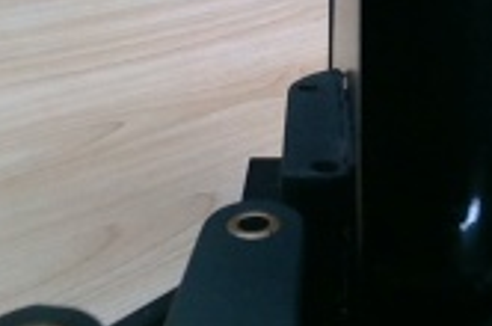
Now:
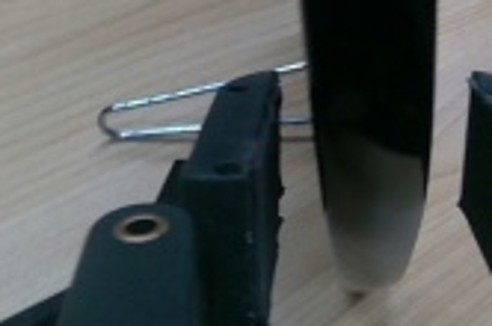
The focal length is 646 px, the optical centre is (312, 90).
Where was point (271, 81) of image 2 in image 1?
on the gripper
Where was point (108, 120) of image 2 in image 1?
out of view
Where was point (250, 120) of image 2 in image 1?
on the gripper
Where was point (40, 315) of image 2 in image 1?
on the gripper
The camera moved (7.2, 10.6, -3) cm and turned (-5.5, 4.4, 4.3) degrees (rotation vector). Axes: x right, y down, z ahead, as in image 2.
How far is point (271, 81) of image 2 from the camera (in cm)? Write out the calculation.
In image 1: it moves with the camera, so can't triangulate
Depth ≈ 10.9 cm
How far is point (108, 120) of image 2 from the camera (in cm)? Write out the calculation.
In image 1: out of view, so can't triangulate
Depth ≈ 21.0 cm
